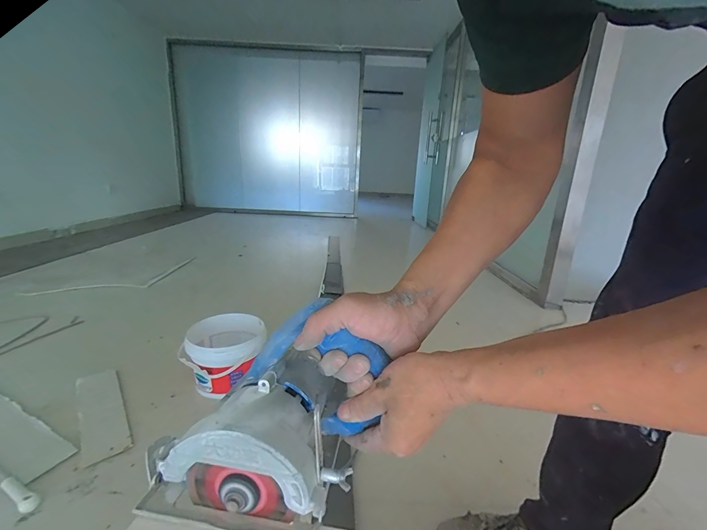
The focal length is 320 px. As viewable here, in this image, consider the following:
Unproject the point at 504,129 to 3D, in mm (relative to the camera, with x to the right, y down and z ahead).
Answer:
(153, -137, 329)

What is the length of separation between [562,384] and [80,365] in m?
1.407

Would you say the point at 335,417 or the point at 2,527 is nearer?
the point at 335,417

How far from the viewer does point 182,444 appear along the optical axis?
26.0cm

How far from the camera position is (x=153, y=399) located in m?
0.924

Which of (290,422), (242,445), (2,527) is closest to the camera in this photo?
(242,445)

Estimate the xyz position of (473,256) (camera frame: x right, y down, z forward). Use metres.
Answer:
(0.126, -0.009, 0.342)

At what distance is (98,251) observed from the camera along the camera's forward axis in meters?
2.219

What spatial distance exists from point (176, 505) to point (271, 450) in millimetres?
117

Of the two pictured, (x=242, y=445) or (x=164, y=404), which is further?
(x=164, y=404)

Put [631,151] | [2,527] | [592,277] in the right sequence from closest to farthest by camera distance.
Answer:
[2,527] < [631,151] < [592,277]

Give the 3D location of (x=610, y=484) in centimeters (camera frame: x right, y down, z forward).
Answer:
(38.8, 33.2, 49.0)

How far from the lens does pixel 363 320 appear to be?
0.290m

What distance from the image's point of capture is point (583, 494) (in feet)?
1.630

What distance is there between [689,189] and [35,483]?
1234 millimetres

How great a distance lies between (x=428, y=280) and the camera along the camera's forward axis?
32.8cm

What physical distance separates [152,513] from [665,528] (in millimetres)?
923

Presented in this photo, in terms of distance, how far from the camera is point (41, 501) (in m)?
0.630

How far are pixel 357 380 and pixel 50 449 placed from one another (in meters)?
1.011

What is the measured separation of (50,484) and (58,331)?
2.620 feet

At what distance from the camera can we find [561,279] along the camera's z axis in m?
1.638

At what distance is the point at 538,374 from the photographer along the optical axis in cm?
22.1

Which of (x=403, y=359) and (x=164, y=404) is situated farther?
(x=164, y=404)
